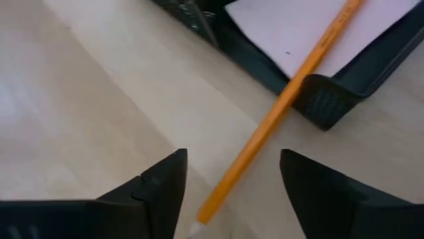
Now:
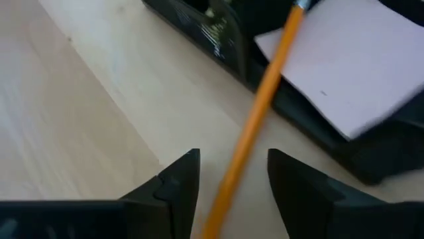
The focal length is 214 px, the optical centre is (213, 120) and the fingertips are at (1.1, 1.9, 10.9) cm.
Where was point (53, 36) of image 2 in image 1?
[53, 25]
